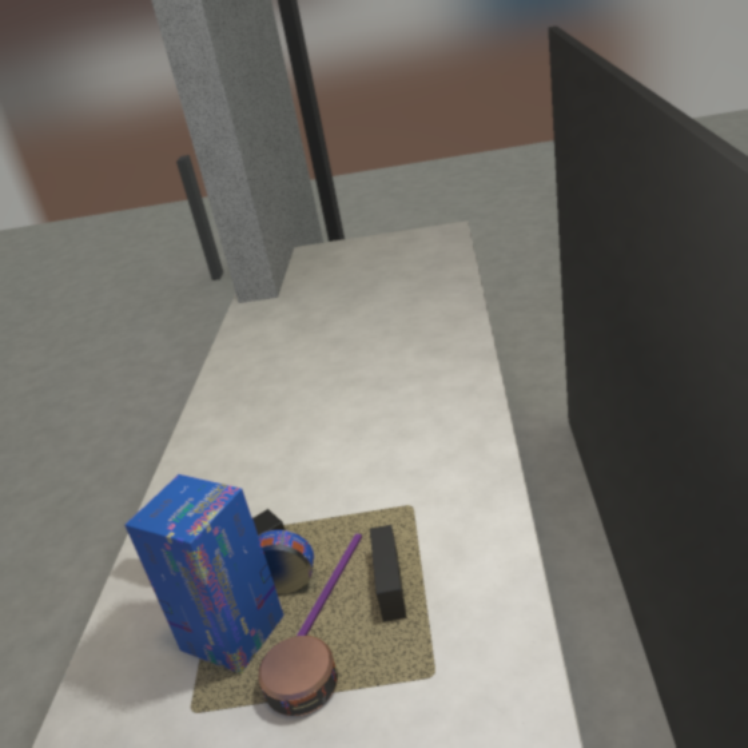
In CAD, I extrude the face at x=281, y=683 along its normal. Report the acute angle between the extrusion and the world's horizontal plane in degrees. 90 deg
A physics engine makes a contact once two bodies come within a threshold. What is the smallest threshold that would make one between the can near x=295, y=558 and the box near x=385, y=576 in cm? 7.6 centimeters
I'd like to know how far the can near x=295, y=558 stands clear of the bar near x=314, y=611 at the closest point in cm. 2.0 centimeters
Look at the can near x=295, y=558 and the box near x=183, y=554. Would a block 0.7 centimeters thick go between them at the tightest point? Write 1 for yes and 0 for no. 1
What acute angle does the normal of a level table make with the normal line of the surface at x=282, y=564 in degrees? 90 deg
